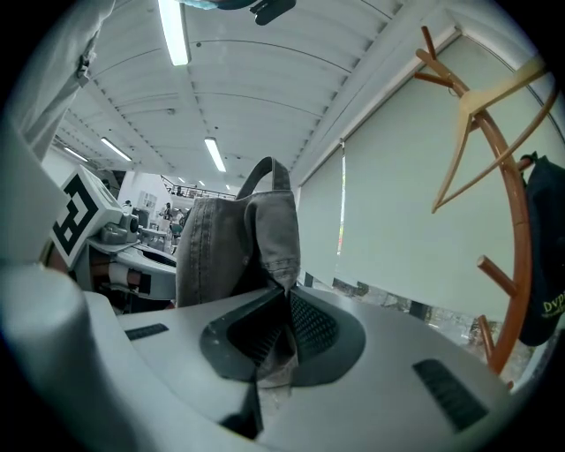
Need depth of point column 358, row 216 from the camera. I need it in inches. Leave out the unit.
46.5
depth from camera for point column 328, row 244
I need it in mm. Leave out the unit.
1638
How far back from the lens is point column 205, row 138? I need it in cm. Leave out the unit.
184.4
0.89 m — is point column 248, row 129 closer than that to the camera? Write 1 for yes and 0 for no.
0
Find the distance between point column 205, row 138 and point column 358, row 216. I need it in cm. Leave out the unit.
256.0
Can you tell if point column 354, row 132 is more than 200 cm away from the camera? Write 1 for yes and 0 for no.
0
